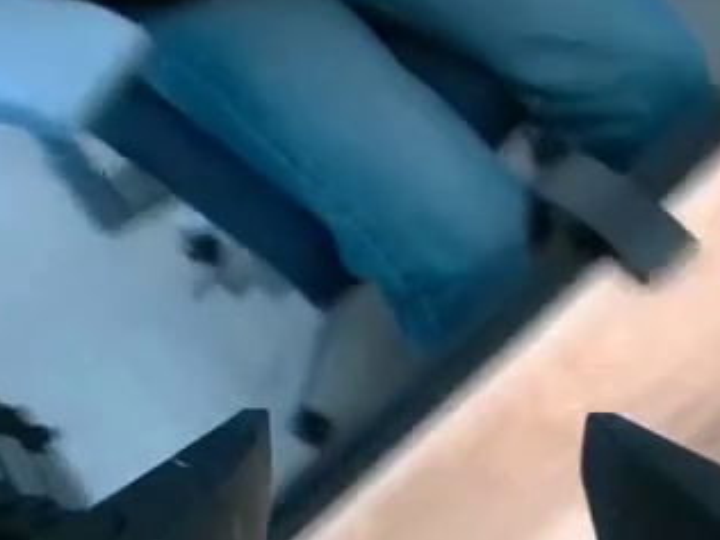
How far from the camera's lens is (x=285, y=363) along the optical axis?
114.8 centimetres

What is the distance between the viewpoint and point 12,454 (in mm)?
395

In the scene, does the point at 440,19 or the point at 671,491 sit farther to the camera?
the point at 440,19

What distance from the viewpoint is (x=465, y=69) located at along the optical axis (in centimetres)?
62.4

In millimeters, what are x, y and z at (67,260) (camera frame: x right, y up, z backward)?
(-520, 15, -1310)

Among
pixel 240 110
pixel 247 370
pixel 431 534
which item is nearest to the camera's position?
pixel 431 534

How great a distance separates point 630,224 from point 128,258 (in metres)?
1.13

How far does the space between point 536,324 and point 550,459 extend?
1.96 inches

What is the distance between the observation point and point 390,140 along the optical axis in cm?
55.9

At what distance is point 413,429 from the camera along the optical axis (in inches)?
10.22

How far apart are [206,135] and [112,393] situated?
0.65m

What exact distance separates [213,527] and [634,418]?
20.5cm

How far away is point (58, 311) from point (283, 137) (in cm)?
83.3

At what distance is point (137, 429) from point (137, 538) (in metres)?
1.13

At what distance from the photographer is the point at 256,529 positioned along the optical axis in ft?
0.31

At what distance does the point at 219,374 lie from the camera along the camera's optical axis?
115.1 centimetres

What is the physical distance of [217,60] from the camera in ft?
2.03

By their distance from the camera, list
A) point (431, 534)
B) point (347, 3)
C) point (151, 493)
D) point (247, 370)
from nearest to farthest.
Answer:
1. point (151, 493)
2. point (431, 534)
3. point (347, 3)
4. point (247, 370)

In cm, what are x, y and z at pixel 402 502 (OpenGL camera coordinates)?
(1.4, -8.0, -24.8)

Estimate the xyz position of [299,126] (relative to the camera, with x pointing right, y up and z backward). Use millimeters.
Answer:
(-47, 110, -581)

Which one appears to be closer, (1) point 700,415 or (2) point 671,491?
(2) point 671,491

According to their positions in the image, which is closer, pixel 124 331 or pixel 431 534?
pixel 431 534

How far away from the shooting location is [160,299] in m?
1.23
